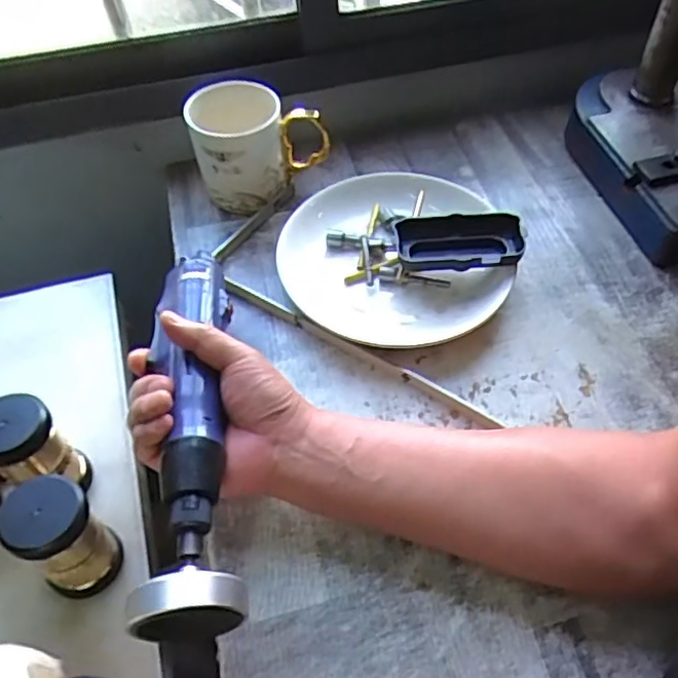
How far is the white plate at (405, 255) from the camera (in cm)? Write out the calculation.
Opposite edges: (275, 254), (524, 254)
Physical size ≈ 22.1 cm
Apparent size = 524 - 275 = 249 px
Focal length ≈ 630 px
Depth = focal length · physical size / apparent size = 630 · 22.1 / 249 = 55.9 cm
